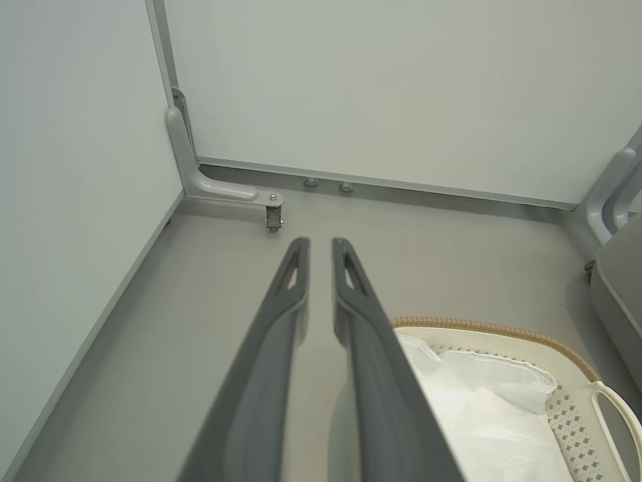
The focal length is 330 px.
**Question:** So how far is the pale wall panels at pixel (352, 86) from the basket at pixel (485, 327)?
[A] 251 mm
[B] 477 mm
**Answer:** [B] 477 mm

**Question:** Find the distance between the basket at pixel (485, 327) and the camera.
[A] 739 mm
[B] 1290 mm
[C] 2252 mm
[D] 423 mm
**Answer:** [D] 423 mm

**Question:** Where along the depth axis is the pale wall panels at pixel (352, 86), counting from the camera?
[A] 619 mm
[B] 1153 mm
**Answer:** [A] 619 mm

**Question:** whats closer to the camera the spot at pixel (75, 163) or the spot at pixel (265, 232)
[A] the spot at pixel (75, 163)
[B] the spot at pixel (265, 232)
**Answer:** [A] the spot at pixel (75, 163)

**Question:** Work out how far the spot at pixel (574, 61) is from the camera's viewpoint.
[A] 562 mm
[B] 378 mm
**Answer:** [A] 562 mm

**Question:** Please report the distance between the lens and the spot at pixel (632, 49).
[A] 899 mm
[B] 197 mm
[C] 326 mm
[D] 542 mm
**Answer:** [D] 542 mm

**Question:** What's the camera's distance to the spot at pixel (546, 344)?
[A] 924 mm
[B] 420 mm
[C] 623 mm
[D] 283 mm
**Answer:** [B] 420 mm

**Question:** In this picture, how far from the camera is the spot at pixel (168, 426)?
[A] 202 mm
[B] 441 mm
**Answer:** [B] 441 mm

